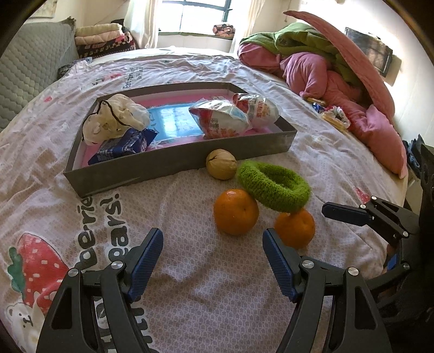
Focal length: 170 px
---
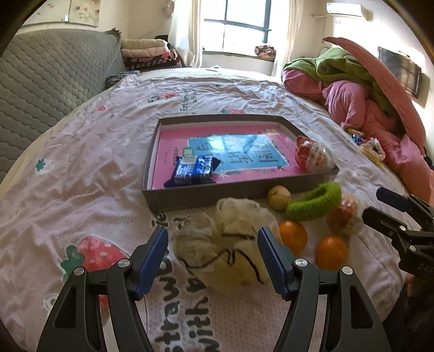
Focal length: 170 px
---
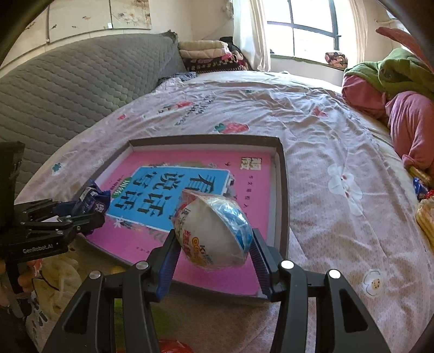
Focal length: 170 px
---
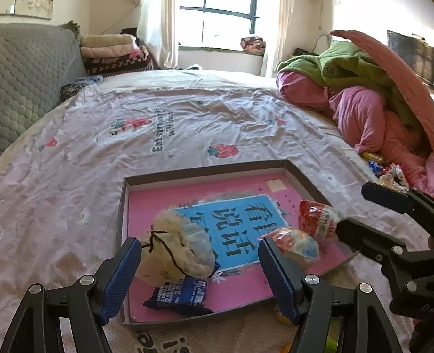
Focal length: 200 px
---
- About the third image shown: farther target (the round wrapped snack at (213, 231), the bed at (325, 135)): the bed
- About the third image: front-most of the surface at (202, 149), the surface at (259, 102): the surface at (202, 149)
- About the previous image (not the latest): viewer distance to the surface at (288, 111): 0.398 meters
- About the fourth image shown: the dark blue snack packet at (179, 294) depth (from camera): 0.160 meters
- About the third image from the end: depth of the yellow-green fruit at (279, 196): 0.192 meters
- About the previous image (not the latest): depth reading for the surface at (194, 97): 0.554 meters
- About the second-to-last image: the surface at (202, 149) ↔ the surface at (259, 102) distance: 0.314 meters
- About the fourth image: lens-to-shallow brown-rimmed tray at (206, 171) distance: 0.333 meters
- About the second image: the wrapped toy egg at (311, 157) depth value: 0.228 meters
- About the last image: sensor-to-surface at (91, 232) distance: 0.225 meters
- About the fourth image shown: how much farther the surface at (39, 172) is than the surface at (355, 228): 0.195 meters
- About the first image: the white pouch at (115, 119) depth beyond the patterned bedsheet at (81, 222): 0.024 meters
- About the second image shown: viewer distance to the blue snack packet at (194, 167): 0.214 meters
